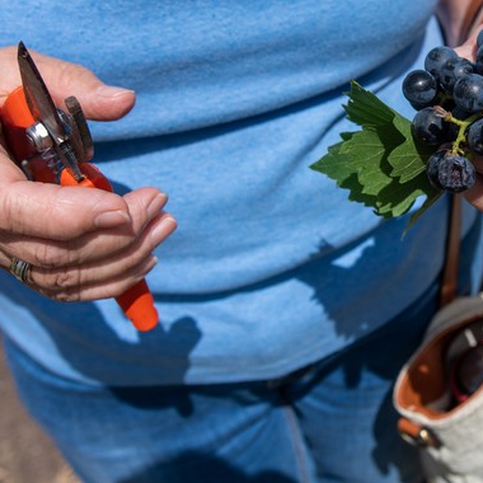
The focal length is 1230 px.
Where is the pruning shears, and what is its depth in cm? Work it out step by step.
Pixel: (61, 156)
Edge pixels: (18, 47), (153, 327)
Size in the image = sqrt((153 - 18)^2 + (327 - 47)^2) = 311 px
Physical size ≈ 15.5 cm
Distance = focal length * physical size / size in the image = 1230 * 15.5 / 311 = 61.3 cm
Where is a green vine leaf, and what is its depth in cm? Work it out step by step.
Pixel: (379, 159)
Edge pixels: (347, 93), (413, 221)
Size in the image = sqrt((413 - 347)^2 + (221 - 93)^2) = 144 px
Physical size ≈ 7.6 cm
Distance = focal length * physical size / size in the image = 1230 * 7.6 / 144 = 64.9 cm
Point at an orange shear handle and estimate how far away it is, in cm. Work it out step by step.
Pixel: (94, 178)
Edge pixels: (8, 97), (155, 326)
Size in the image = sqrt((155 - 8)^2 + (326 - 97)^2) = 272 px
Physical size ≈ 14.3 cm
Distance = focal length * physical size / size in the image = 1230 * 14.3 / 272 = 64.7 cm
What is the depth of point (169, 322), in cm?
75.5
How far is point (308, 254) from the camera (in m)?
0.748
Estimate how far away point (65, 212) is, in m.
0.575
